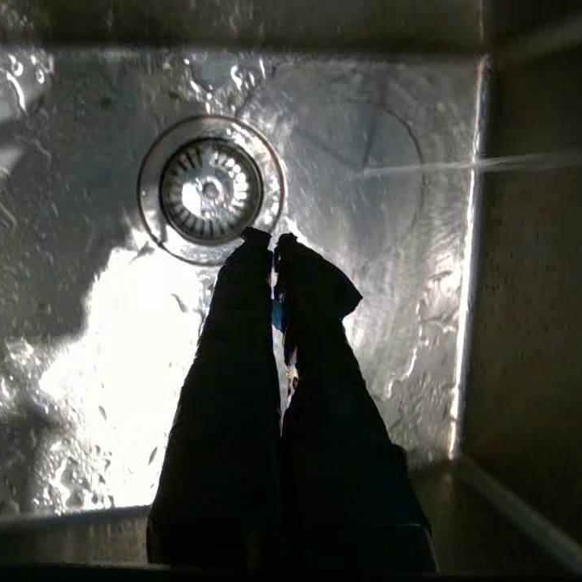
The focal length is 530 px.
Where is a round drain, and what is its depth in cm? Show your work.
Position in the image: (209, 172)
Edges: (147, 226), (269, 147)
Size in pixels = sqrt((269 - 147)^2 + (226 - 147)^2) = 145 px
True size: about 11.6 cm
Depth = focal length * true size / size in pixels = 530 * 11.6 / 145 = 42.4 cm
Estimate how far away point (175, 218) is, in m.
0.422
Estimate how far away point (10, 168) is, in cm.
38.7
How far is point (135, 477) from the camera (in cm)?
46.2
